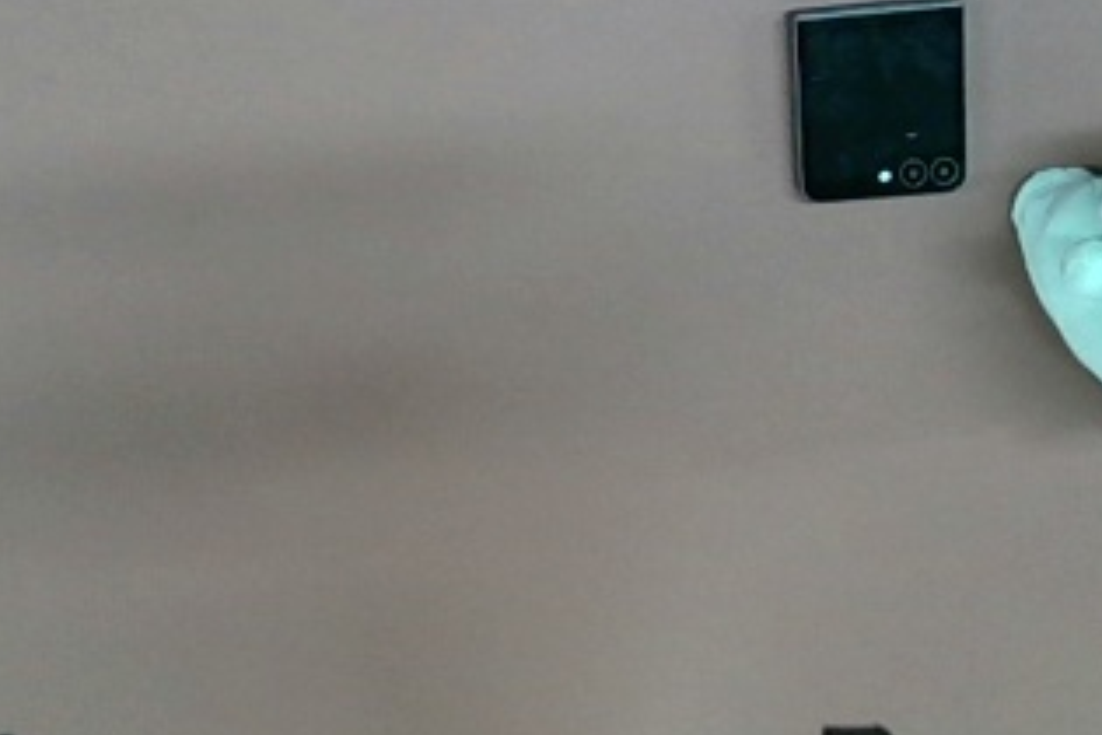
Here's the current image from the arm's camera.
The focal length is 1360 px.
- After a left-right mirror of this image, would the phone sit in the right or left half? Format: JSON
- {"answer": "left"}
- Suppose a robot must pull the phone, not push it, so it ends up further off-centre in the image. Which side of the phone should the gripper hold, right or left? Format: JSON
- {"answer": "right"}
